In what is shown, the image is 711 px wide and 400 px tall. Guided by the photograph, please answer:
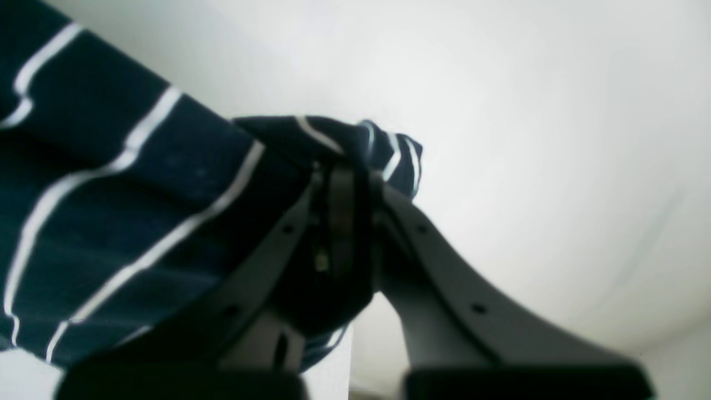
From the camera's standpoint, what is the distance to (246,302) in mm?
60

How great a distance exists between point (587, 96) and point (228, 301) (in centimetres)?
58.6

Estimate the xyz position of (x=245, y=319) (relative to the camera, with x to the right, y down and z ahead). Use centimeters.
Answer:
(-2.0, 2.2, 5.6)

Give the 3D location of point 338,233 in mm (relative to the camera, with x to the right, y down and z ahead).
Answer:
(-6, 10, 97)

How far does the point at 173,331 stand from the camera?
0.051 meters

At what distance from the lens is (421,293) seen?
71mm

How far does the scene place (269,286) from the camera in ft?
0.212

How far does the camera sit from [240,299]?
0.061 metres

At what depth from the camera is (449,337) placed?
0.195ft

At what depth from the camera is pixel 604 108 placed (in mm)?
476

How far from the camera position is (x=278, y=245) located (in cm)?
7.9

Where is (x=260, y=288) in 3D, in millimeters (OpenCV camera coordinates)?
(-20, 18, 64)

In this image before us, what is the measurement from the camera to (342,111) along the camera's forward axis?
0.481 m

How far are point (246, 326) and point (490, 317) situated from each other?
4.4 cm
